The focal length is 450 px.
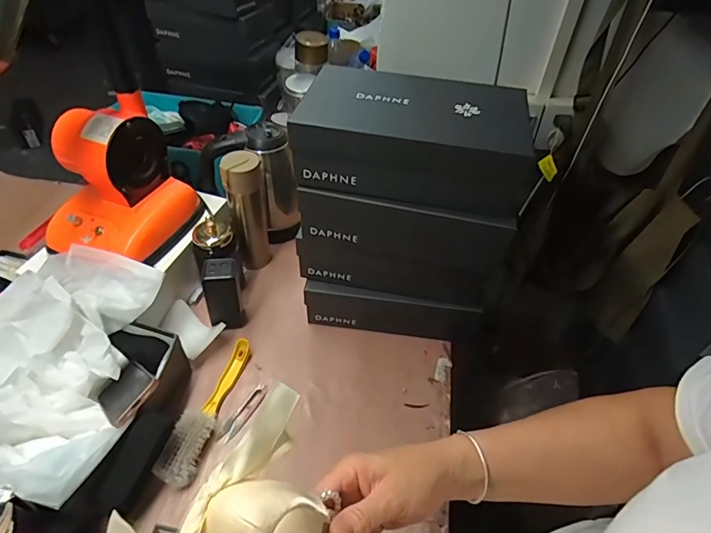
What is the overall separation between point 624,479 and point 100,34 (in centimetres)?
79.4

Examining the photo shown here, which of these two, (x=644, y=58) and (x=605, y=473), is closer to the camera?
(x=605, y=473)

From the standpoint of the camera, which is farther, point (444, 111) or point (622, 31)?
point (622, 31)

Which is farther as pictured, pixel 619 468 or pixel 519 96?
pixel 519 96

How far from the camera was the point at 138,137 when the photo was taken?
692 millimetres

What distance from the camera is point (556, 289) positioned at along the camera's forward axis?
0.957m

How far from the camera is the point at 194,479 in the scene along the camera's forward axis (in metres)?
0.619

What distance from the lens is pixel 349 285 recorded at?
0.744 meters

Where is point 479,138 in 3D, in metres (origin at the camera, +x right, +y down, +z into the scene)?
(0.175, -0.181, 0.631)

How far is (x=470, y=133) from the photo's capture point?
2.030ft

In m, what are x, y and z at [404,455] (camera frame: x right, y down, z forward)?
(0.039, 0.149, 0.353)

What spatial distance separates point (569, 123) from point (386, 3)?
14.88 inches

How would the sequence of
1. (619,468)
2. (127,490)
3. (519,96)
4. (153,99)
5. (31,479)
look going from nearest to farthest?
(619,468) < (31,479) < (127,490) < (519,96) < (153,99)

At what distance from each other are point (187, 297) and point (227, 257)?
0.137m

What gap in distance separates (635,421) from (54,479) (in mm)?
597

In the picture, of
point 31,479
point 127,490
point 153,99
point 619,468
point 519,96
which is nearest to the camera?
point 619,468

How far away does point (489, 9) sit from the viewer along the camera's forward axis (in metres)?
0.549

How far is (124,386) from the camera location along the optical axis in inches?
26.74

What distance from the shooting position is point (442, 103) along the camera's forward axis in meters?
0.599

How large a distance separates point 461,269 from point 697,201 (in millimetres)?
536

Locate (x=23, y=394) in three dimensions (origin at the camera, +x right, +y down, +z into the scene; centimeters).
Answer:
(-43.4, 16.8, 58.5)

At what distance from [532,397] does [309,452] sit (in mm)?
611

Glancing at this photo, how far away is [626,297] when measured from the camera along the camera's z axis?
2.861 feet
